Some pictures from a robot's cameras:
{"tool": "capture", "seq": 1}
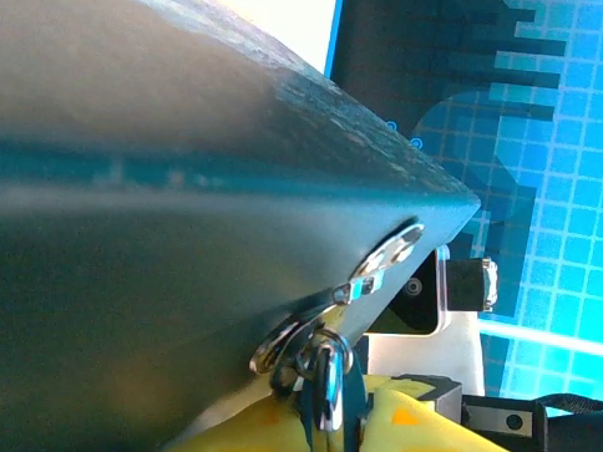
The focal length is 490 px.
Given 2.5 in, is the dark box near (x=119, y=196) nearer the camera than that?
yep
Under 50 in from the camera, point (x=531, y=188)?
yep
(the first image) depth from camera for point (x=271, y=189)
2.5 in
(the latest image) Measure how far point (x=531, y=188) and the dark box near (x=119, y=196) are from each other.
26.1 in
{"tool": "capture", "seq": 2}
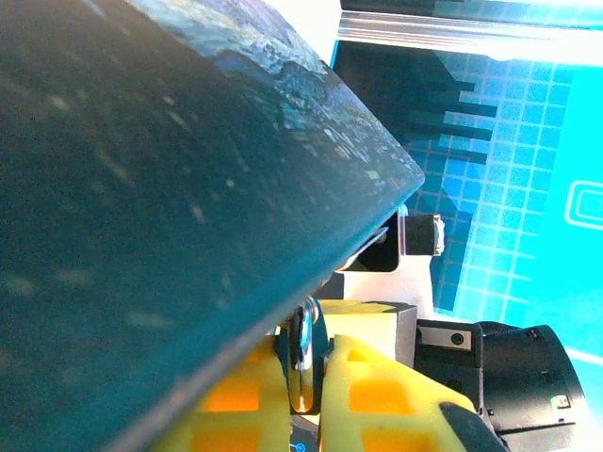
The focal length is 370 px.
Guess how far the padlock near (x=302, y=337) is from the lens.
3.2 in
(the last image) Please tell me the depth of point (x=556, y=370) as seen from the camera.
8.0 in
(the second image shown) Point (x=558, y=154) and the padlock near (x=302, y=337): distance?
27.7 in
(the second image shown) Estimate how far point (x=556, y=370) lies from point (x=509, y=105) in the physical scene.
22.4 in
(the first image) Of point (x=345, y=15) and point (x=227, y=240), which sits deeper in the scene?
point (x=345, y=15)
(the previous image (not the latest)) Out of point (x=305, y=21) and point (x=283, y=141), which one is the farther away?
point (x=305, y=21)
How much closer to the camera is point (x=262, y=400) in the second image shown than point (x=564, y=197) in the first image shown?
21.5 in
